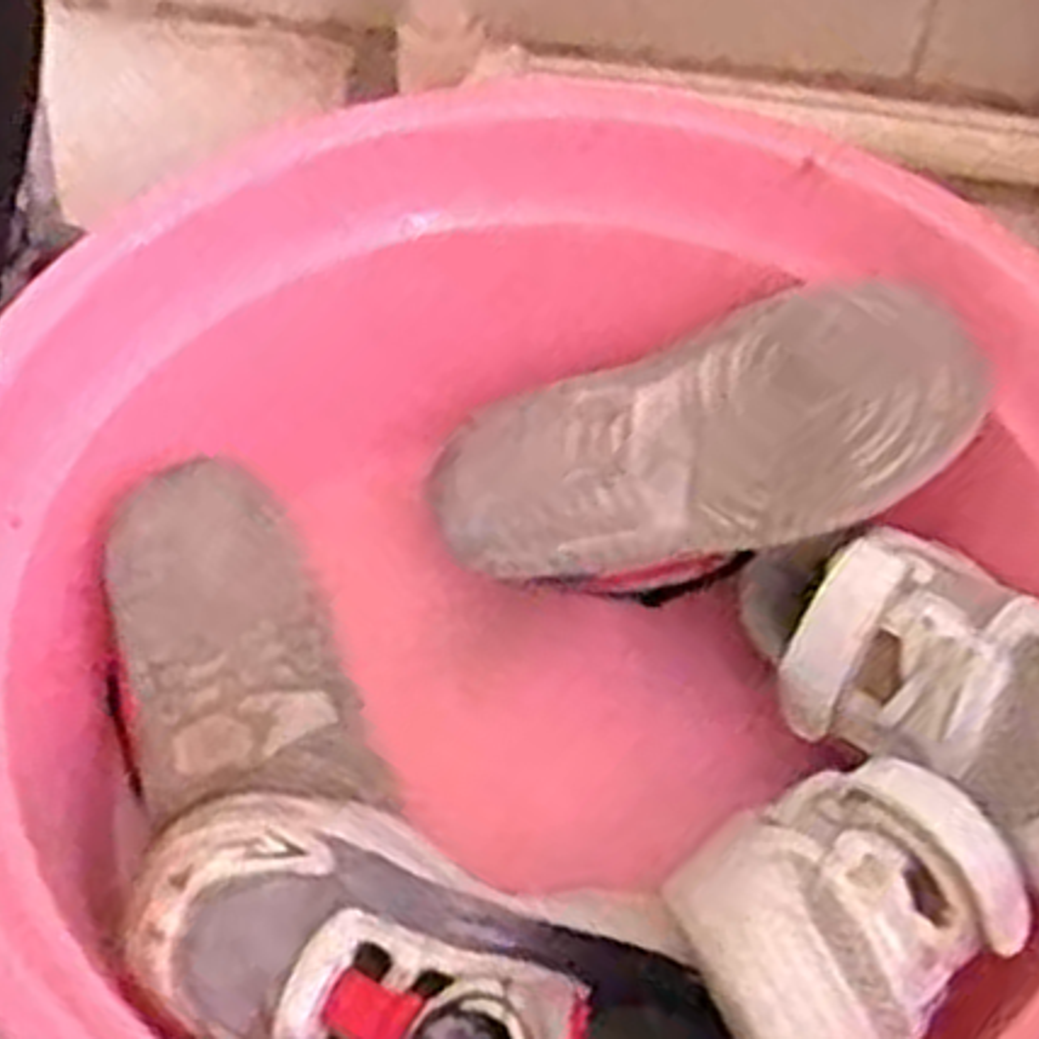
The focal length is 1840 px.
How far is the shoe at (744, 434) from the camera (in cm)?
60.1
